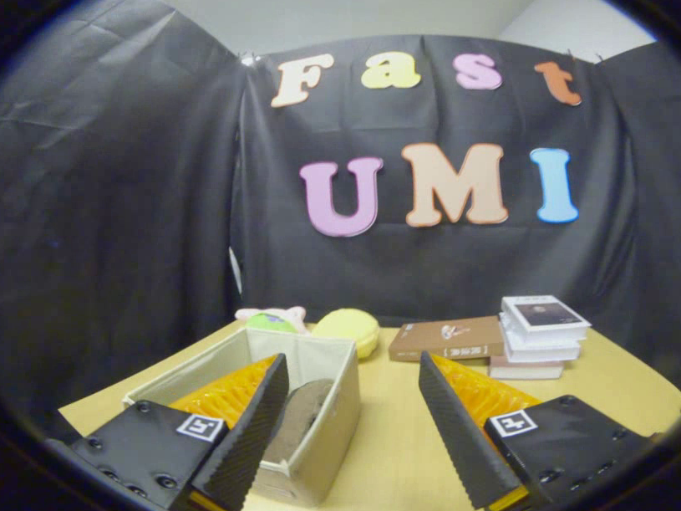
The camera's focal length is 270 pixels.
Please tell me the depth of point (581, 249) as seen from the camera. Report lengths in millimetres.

731 millimetres.

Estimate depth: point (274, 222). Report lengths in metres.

The depth is 1.062 metres.

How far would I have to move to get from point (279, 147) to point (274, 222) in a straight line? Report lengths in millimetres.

Roughly 365 millimetres in a straight line.

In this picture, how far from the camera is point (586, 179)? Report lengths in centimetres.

About 69.2 centimetres from the camera.

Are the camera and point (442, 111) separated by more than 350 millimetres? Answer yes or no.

yes

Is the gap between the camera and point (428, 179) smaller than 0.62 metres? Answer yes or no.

no

